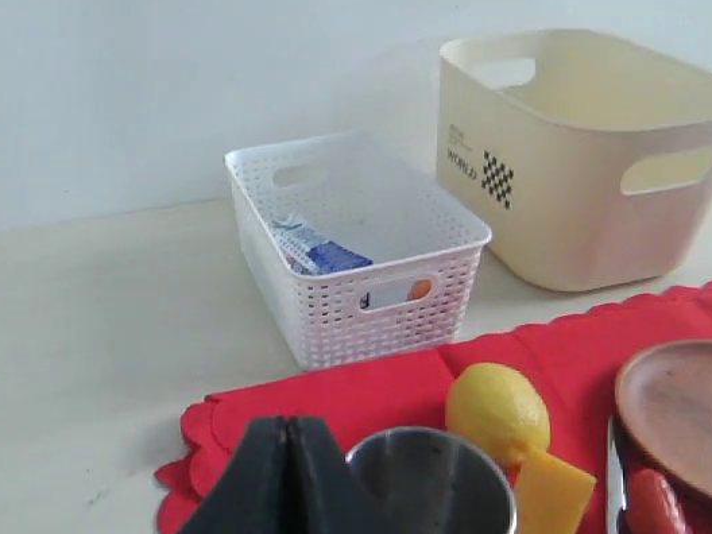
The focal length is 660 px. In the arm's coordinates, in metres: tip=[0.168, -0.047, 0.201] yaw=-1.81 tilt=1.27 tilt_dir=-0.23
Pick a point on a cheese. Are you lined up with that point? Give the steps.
Cheese: pixel (552, 490)
Spot straight below the gripper: below the picture
Error right in the picture ≈ 0.127 m
Error up in the picture ≈ 0.130 m
Picture right, in the arm's axes = (cos(yaw), sin(yaw)) = (cos(-1.81), sin(-1.81)) = (-0.237, -0.972)
Picture up, in the arm's axes = (-sin(yaw), cos(yaw)) = (0.972, -0.237)
Move = error right · picture right + error up · picture up = 0.127 · (-0.237, -0.972) + 0.130 · (0.972, -0.237) = (0.096, -0.154) m
Goal = tip + move = (0.168, -0.047) + (0.096, -0.154) = (0.264, -0.201) m
Length of the move = √(0.096² + (-0.154)²) = 0.181 m
Lined up (within 0.02 m)? 0.181 ≥ 0.02, so no
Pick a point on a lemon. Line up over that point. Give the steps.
Lemon: pixel (495, 409)
Spot straight below the gripper: below the picture
Error right in the picture ≈ 0.108 m
Error up in the picture ≈ 0.174 m
Picture right, in the arm's axes = (cos(yaw), sin(yaw)) = (cos(-1.81), sin(-1.81)) = (-0.237, -0.972)
Picture up, in the arm's axes = (-sin(yaw), cos(yaw)) = (0.972, -0.237)
Move = error right · picture right + error up · picture up = 0.108 · (-0.237, -0.972) + 0.174 · (0.972, -0.237) = (0.144, -0.146) m
Goal = tip + move = (0.168, -0.047) + (0.144, -0.146) = (0.312, -0.193) m
Length of the move = √(0.144² + (-0.146)²) = 0.205 m
Lined up to begin with (within 0.02 m)? 0.205 ≥ 0.02, so no
